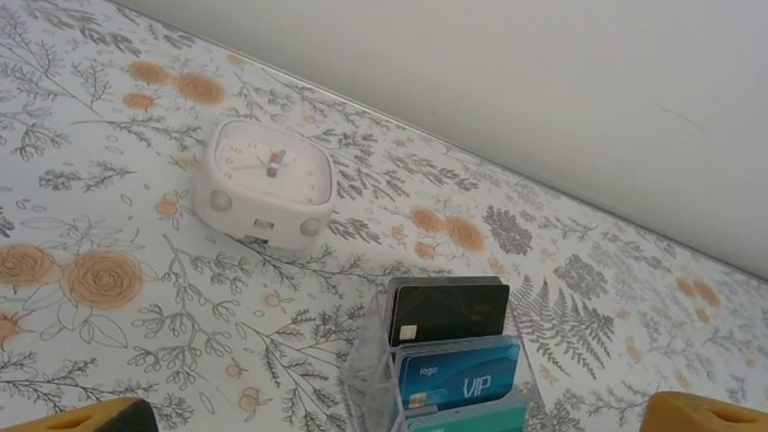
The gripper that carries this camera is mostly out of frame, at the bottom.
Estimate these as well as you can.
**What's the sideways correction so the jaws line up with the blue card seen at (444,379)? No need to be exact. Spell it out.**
right three centimetres

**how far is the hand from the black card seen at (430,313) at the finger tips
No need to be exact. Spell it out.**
twenty centimetres

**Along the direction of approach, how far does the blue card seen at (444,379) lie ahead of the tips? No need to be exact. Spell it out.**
fifteen centimetres

